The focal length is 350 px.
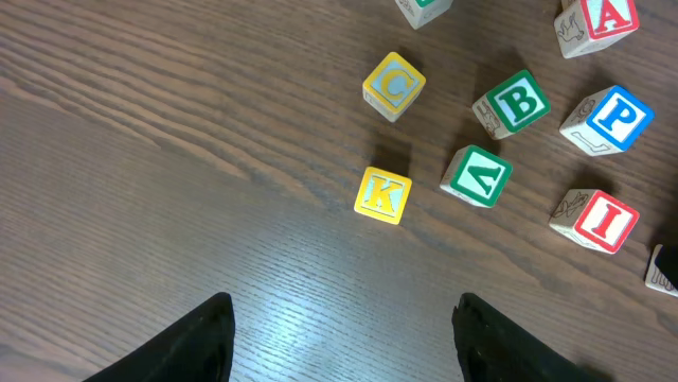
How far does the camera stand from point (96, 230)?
0.264 meters

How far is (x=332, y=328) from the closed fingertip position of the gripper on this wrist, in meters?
0.169

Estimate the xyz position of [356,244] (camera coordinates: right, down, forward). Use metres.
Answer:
(0.011, 0.038, 0.249)

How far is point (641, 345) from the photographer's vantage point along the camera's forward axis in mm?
234

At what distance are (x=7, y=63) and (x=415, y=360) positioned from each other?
387 mm

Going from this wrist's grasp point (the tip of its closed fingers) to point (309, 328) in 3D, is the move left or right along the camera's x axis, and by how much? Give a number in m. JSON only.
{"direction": "left", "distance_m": 0.022}

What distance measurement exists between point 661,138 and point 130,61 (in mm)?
387

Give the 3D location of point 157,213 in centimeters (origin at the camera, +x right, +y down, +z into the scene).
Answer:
(-14.0, 1.7, 26.0)

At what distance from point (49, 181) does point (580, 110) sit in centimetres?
39.3

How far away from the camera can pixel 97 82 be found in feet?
0.865

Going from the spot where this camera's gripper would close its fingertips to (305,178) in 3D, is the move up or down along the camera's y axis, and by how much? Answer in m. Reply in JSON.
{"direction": "up", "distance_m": 0.043}

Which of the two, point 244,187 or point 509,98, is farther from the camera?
point 244,187

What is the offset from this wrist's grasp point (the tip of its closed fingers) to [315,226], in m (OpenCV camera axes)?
(-0.018, -0.008, 0.156)

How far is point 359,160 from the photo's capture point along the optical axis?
9.78 inches

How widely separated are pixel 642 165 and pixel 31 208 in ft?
1.489

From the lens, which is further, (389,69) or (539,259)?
(539,259)

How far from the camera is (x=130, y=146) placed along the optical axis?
0.859 feet

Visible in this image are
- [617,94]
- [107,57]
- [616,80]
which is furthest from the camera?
[107,57]

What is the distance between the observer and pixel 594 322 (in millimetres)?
236

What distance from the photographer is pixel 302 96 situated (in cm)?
25.2

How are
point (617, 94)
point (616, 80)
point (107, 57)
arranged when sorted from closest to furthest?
point (617, 94)
point (616, 80)
point (107, 57)

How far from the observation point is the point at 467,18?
242 mm

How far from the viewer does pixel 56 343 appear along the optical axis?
267 millimetres

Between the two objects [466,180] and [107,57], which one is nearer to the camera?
[466,180]

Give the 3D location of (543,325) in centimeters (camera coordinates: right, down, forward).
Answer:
(14.2, 9.4, 23.9)

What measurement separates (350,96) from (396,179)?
0.247 feet

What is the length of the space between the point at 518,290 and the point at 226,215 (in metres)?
0.217
